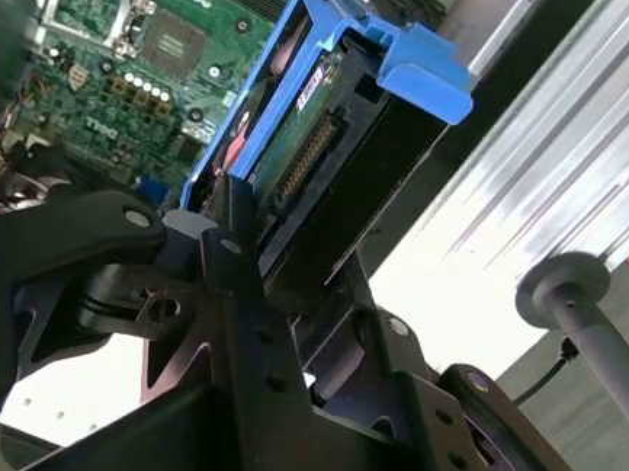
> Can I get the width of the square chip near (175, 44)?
4.1 centimeters
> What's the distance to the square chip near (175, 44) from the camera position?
41.6 centimeters
